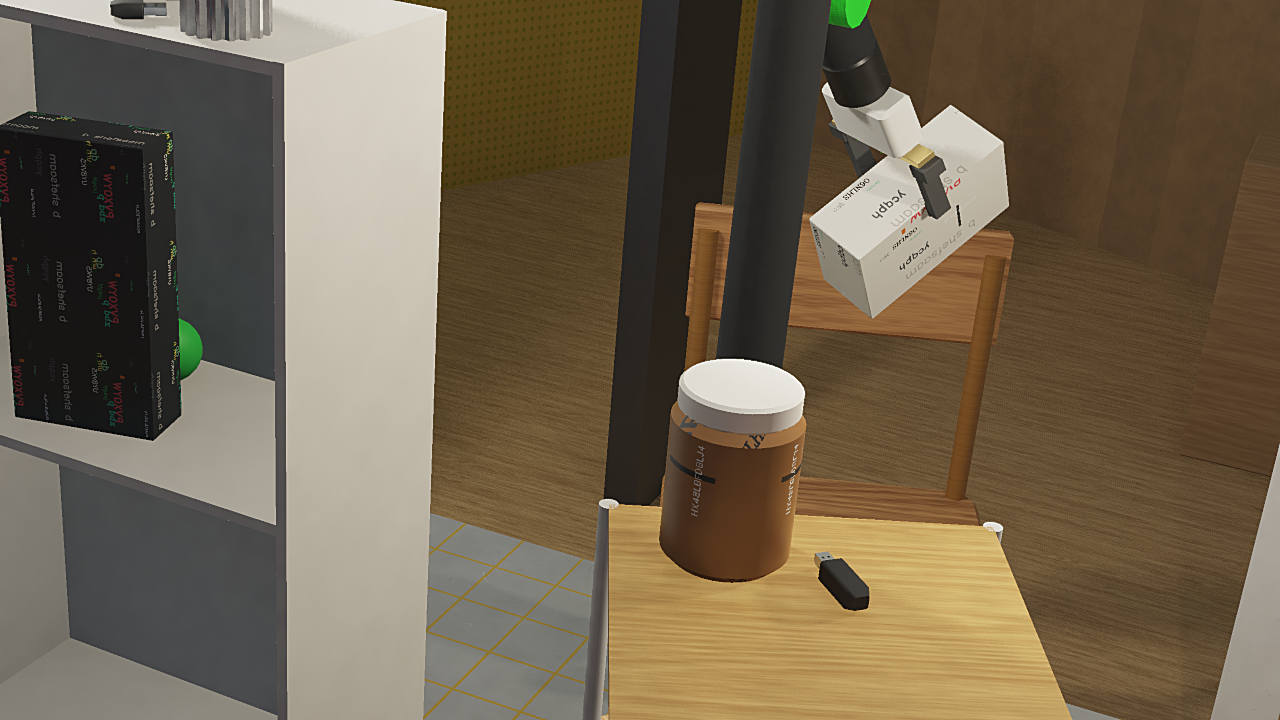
Input: For this image, determine the depth of the box at (x=91, y=273).
Output: 3ft
Input: The spot at pixel (x=892, y=284) is how far from the camera?
Output: 5ft
Input: Is the spot at pixel (x=124, y=529) nearer to the point the photo was taken from than the plug at (x=136, y=9)?
Output: no
Input: Please report the distance between the lens and the jar at (x=732, y=470).
Output: 3ft
Input: Depth check: which is nearer the camera, the spot at pixel (x=107, y=498) or the spot at pixel (x=486, y=398)?
Output: the spot at pixel (x=107, y=498)
Input: Please report the distance between the lens and the spot at pixel (x=11, y=662).
Output: 4ft
Input: Range to the spot at pixel (x=1262, y=234)?
Output: 11ft
